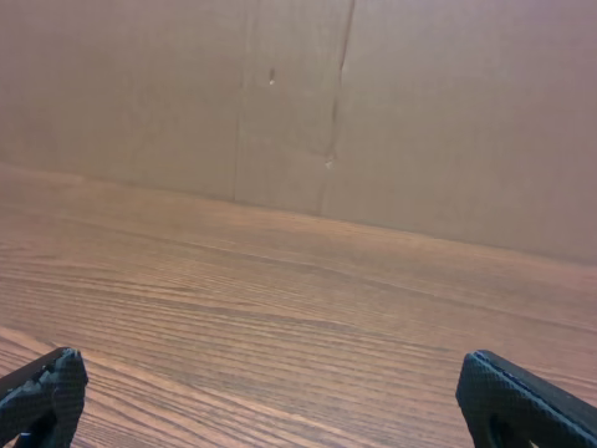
Query: What's the as-the-crow-flies distance from the surface at (518, 214) to the surface at (509, 322)? Roughly is fine.
Result: 21 cm
Query: is the surface at (454, 250) more distant from the lens than the surface at (230, 299)
Result: Yes
Query: For my depth test, please say which of the surface at (321, 132) and the surface at (337, 359) is the farther object.
Result: The surface at (321, 132)
Query: Find the distance between the surface at (509, 322) and the camera. Roughly is fine.
Result: 44 cm
Query: What depth would a depth sensor at the camera report for the surface at (128, 352)? Roughly is fine.
Result: 34 cm
Query: how far apart the surface at (128, 352) and the surface at (337, 359)
Roughly is fine.
Result: 19 cm
Query: From where this photo was taken, how far away is the surface at (518, 214)? Roughly is fine.
Result: 59 cm
